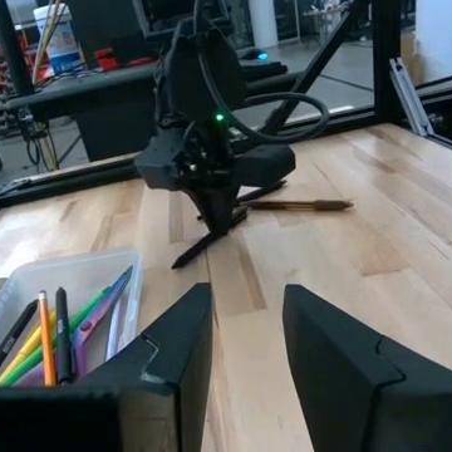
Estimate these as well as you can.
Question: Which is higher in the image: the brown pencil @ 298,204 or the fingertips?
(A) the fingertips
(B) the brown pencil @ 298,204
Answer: B

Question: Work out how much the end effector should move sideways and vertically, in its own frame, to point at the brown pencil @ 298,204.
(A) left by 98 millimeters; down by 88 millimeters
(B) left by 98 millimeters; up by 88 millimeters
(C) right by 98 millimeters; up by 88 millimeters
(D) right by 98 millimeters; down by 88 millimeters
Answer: D

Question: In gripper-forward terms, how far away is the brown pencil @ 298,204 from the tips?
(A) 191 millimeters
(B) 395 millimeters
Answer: B

